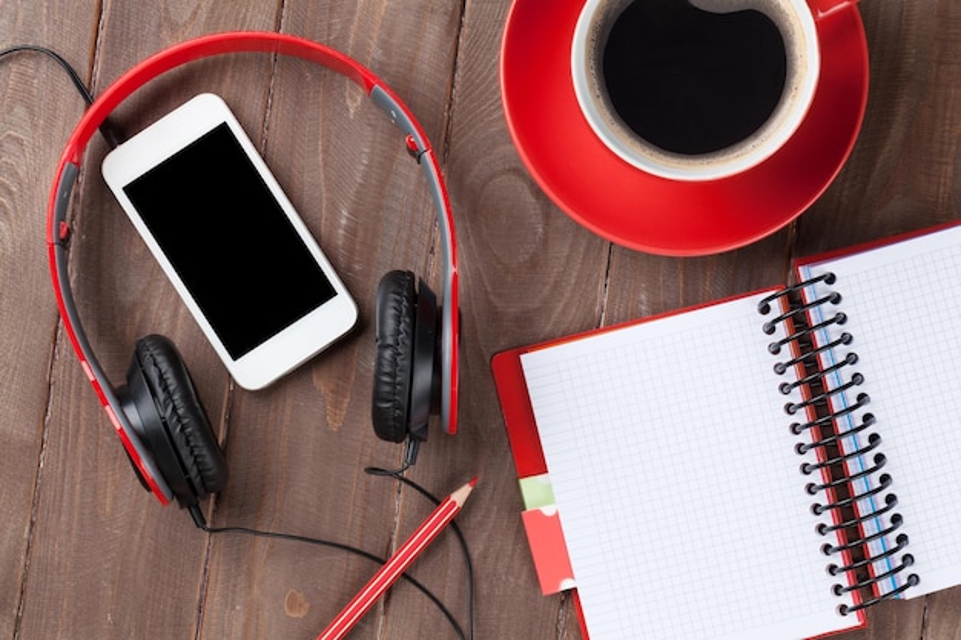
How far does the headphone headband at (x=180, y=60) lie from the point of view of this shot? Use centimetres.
60.3
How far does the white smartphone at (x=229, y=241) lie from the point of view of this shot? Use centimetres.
60.9
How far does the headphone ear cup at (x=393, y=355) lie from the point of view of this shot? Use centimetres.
55.7
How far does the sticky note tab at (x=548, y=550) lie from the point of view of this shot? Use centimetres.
61.6
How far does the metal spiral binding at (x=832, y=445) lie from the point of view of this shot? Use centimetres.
61.8
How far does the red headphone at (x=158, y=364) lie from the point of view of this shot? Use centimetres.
57.4
